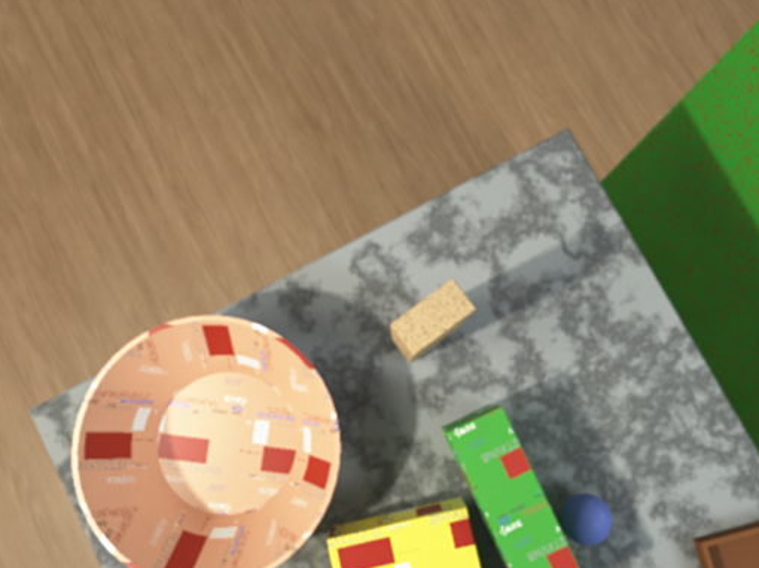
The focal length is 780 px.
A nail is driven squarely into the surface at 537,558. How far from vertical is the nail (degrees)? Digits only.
0
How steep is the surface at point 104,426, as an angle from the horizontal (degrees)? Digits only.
63
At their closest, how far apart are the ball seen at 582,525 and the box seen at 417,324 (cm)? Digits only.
16.3
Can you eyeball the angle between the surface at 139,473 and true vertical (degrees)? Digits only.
28
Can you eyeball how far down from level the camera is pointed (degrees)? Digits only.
82
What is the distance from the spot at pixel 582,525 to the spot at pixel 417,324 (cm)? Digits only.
23.2
